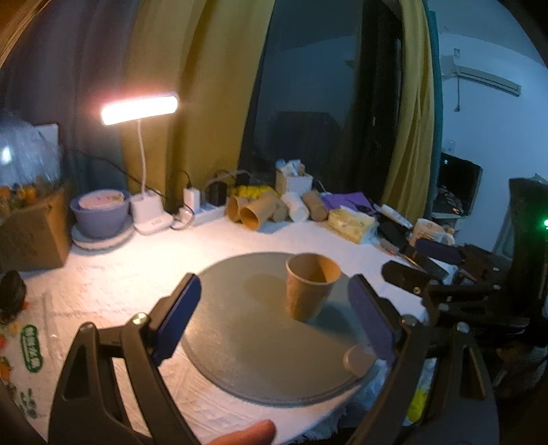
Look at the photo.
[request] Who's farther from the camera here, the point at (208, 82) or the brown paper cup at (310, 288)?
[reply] point at (208, 82)
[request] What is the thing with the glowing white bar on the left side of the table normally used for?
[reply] It is a lamp, used to light up the area around it.
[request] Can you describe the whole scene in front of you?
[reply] I'm looking across a light-coloured table with a brown cup standing on a grey mat, and my dark gripper jaws are in the foreground. Towards the back of the table are a lit lamp, a purple pot, more cups lying on their sides and assorted clutter. Behind it all are tall windows with yellow and dark curtains, and there is some black equipment on the right.
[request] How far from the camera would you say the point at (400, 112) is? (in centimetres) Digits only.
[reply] 96.9
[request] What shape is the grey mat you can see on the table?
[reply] Round, like a disc.
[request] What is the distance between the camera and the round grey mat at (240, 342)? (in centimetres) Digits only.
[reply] 23.7
